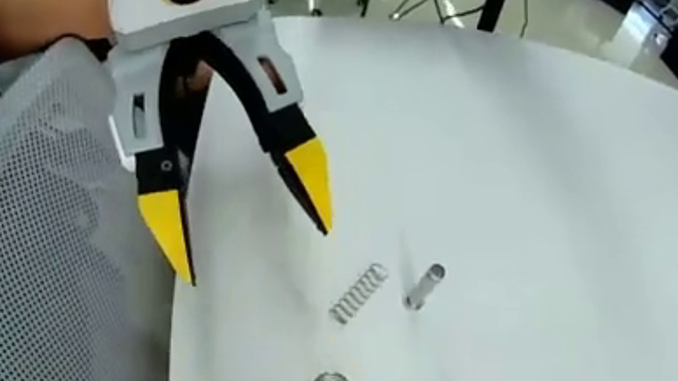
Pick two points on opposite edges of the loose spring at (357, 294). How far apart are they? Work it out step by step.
True size ~ 5.7 cm
Endpoints: (334, 320), (383, 266)
Size in pixels = sqrt((383 - 334)**2 + (320 - 266)**2) = 73 px
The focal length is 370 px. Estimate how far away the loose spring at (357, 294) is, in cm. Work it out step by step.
Depth = focal length * true size / size in pixels = 370 * 5.7 / 73 = 28.9 cm
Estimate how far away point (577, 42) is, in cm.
204.4
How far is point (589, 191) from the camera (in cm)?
34.3
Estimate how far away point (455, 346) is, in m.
0.260
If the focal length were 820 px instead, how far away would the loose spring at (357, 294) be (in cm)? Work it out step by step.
Depth = focal length * true size / size in pixels = 820 * 5.7 / 73 = 64.0 cm
